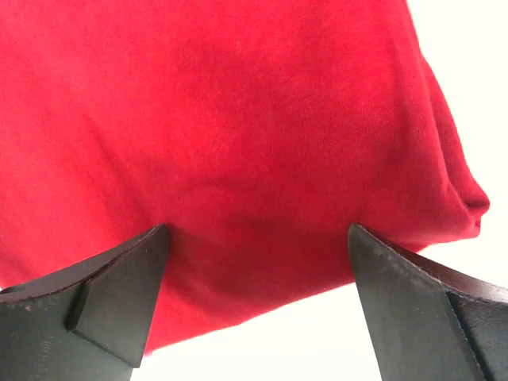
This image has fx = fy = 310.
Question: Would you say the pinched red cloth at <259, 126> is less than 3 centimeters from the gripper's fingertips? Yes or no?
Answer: no

